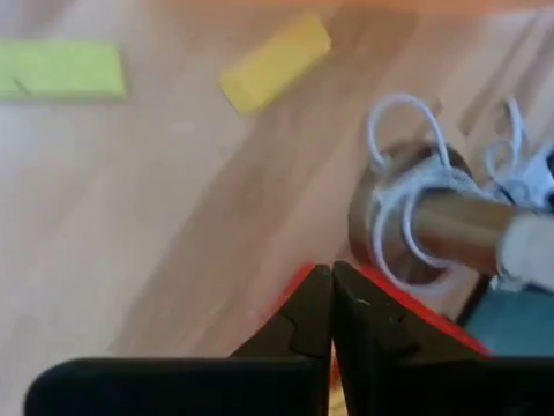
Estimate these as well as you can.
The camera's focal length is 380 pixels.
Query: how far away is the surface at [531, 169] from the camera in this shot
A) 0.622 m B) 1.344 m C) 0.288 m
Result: C)
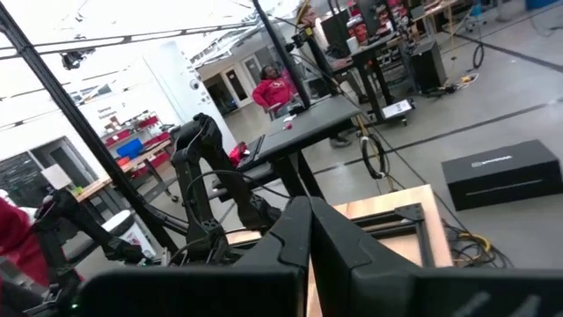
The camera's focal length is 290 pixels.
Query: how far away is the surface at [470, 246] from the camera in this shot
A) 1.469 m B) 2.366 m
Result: A)
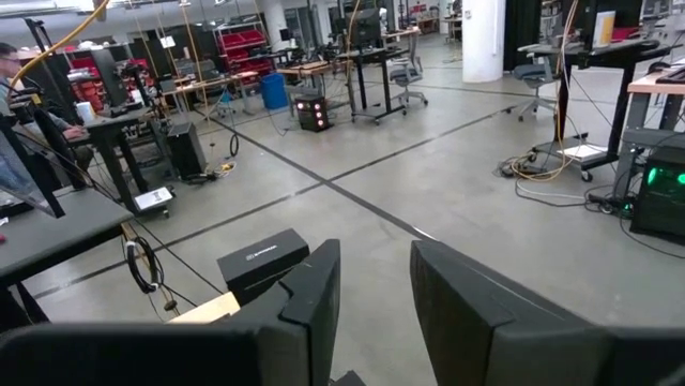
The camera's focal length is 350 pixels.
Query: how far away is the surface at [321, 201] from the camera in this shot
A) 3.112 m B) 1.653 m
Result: A)
